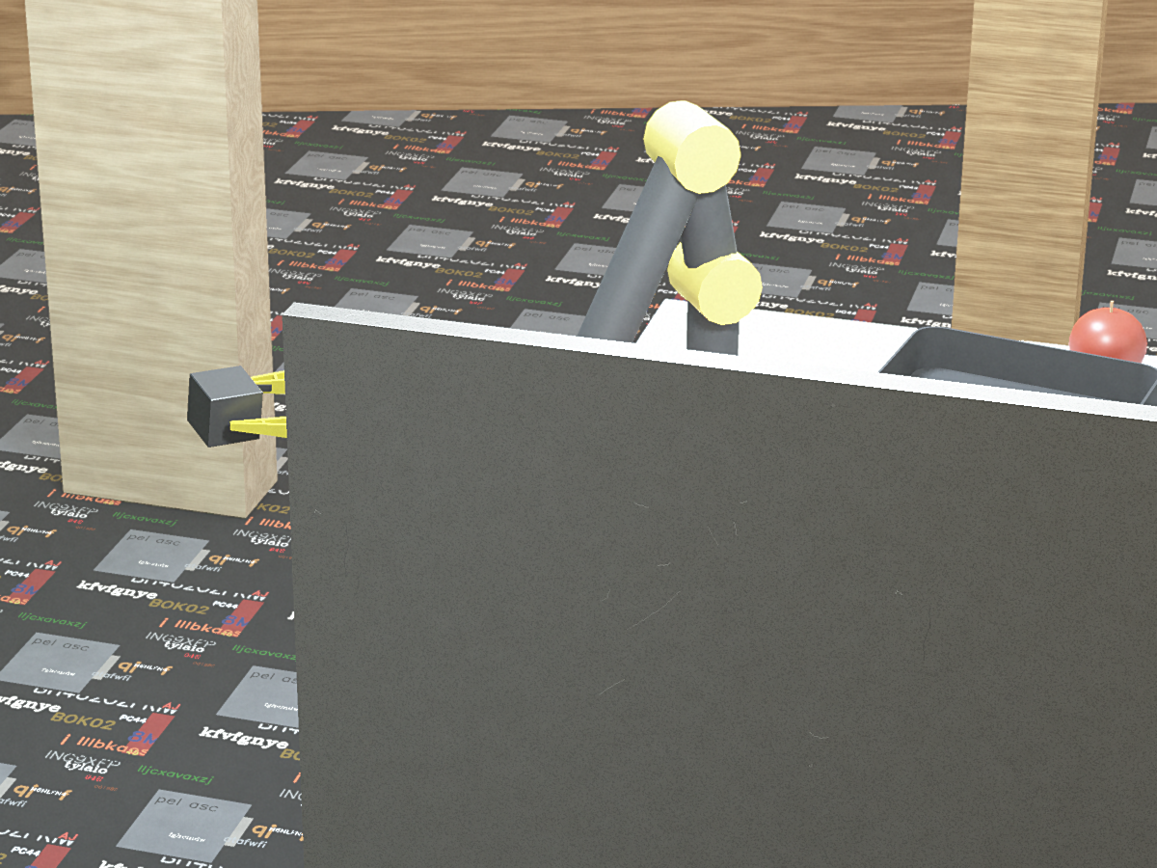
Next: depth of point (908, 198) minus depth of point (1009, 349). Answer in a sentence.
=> How much farther point (908, 198) is than point (1009, 349) from the camera: 272 centimetres.
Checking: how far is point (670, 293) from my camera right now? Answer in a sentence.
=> The scene depth at point (670, 293) is 480 centimetres.
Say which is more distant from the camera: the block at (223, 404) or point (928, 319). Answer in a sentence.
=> Out of the block at (223, 404) and point (928, 319), the one further from the camera is point (928, 319).
